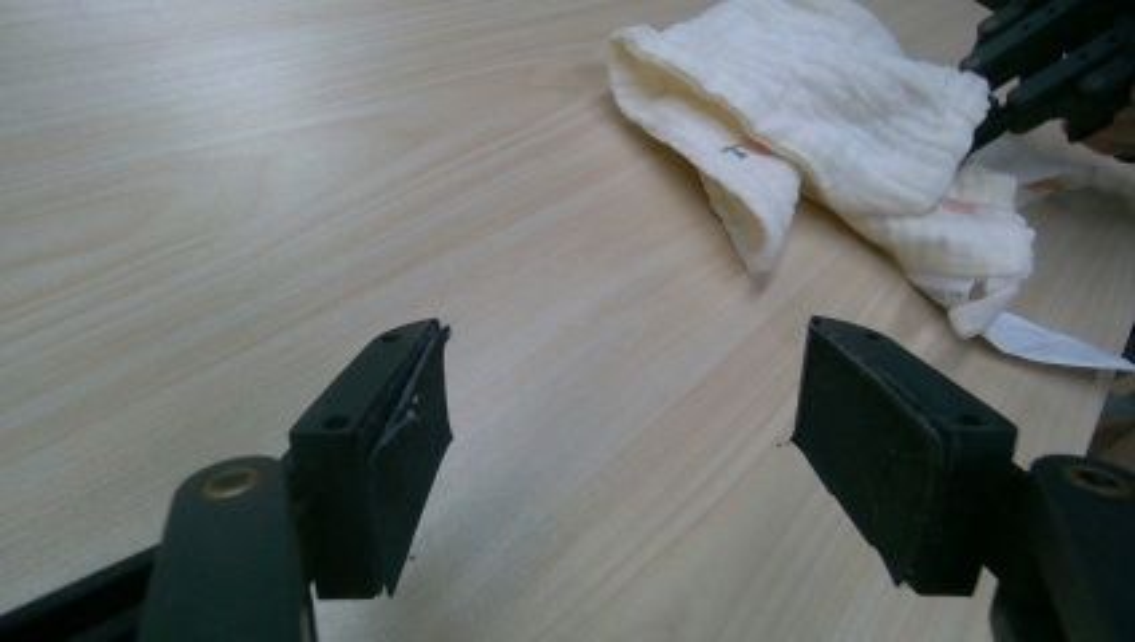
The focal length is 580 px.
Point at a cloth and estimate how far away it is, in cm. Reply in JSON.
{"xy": [777, 86], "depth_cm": 23.7}
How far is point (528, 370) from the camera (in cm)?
17.0
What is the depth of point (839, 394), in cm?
8.8
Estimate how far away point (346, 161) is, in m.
0.199
